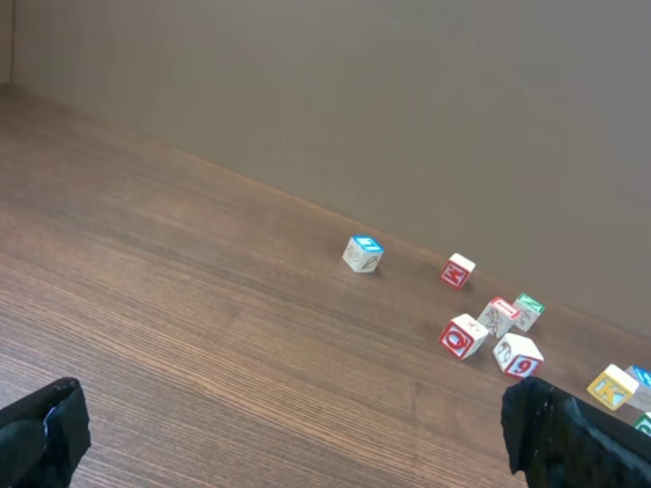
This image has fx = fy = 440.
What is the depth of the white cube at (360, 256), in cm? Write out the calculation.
Real size ≈ 4.2 cm
Opposite edges: (354, 270), (371, 237)
Size in the image = √((371 − 354)² + (270 − 237)²) = 37 px
Depth = focal length × real size / size in the image = 440 × 4.2 / 37 = 49.9 cm
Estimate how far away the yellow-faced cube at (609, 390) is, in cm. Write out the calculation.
Real size ≈ 3.7 cm
Opposite edges: (601, 400), (626, 374)
Size in the image = √((626 − 601)² + (400 − 374)²) = 36 px
Depth = focal length × real size / size in the image = 440 × 3.7 / 36 = 45.2 cm
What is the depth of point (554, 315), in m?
0.589
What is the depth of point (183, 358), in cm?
31.5
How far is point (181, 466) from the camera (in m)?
0.248
